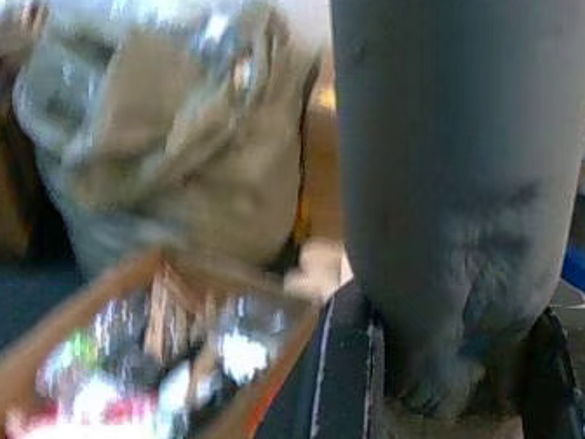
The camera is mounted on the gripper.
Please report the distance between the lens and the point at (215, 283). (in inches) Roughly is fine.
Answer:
Somewhere near 47 inches.
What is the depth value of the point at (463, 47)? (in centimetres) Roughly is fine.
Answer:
Its depth is about 6 centimetres.
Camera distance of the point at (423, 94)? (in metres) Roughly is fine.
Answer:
Maybe 0.06 metres.
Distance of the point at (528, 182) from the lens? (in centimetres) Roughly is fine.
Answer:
Approximately 7 centimetres.
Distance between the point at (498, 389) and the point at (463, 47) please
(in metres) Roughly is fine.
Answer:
Somewhere around 0.05 metres.
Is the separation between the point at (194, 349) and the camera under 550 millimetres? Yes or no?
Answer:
No.
